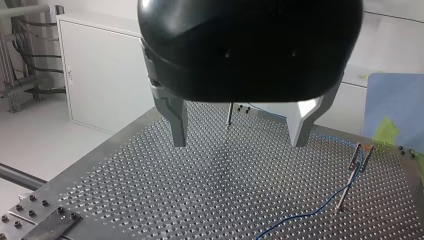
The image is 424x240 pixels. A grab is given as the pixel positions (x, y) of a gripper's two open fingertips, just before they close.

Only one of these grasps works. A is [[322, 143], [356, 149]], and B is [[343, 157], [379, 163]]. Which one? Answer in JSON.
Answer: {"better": "B", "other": "misses"}

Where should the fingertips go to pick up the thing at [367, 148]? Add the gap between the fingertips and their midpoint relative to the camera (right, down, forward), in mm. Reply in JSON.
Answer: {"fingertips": [[343, 154], [377, 162]], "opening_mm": 66, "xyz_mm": [295, 59, 622]}

